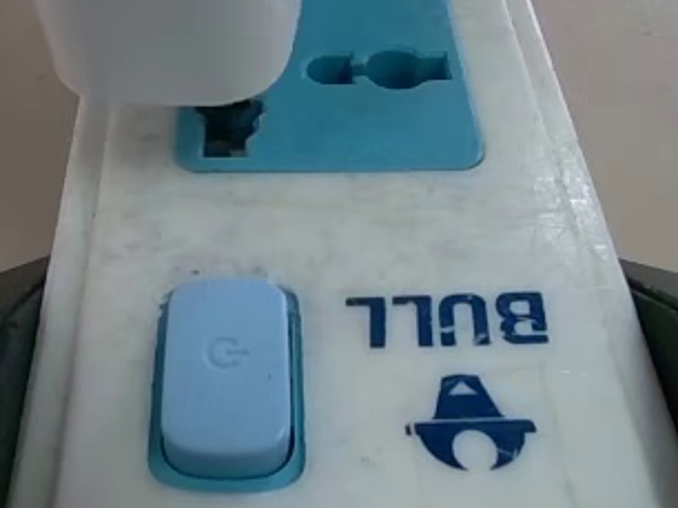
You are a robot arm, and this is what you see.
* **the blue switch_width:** 1.3 centimeters
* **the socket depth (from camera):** 9.7 centimeters
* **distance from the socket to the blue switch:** 3.7 centimeters
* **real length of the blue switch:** 1.9 centimeters
